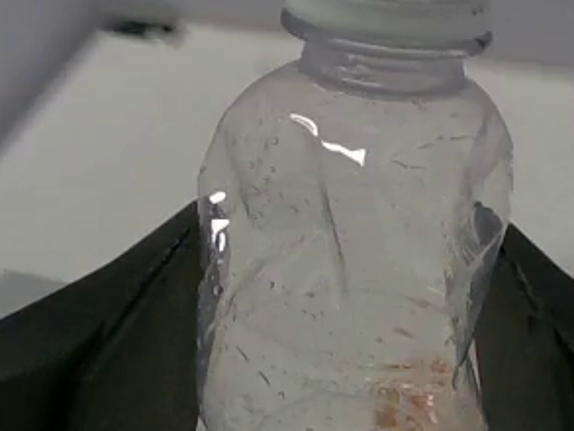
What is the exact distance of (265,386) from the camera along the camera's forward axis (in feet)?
0.437

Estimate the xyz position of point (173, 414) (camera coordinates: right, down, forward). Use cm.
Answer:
(-1.6, 2.9, 11.8)

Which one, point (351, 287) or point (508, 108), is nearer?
point (351, 287)

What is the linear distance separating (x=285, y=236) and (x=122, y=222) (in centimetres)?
70.5

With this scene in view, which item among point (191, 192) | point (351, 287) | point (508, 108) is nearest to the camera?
point (351, 287)

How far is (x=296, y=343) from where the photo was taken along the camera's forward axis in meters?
0.130

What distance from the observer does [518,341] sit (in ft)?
0.315

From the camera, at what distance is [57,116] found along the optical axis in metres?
0.958

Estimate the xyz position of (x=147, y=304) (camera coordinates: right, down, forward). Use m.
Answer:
(-0.018, 0.011, 0.103)

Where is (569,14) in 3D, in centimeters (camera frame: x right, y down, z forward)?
(25.3, -18.0, 65.3)

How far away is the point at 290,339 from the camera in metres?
0.130

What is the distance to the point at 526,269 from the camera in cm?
10.5

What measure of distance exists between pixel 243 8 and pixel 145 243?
0.813m

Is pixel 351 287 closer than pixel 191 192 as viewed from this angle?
Yes

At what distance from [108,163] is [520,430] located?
0.816m

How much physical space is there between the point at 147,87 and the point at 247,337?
842 millimetres

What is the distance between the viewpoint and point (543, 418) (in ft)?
0.267

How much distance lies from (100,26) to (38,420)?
3.296ft

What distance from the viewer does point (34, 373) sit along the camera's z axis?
0.076 metres

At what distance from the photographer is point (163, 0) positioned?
3.170 feet

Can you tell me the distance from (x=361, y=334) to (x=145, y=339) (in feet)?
0.127

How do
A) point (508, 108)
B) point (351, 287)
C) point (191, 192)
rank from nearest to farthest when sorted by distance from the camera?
point (351, 287)
point (508, 108)
point (191, 192)
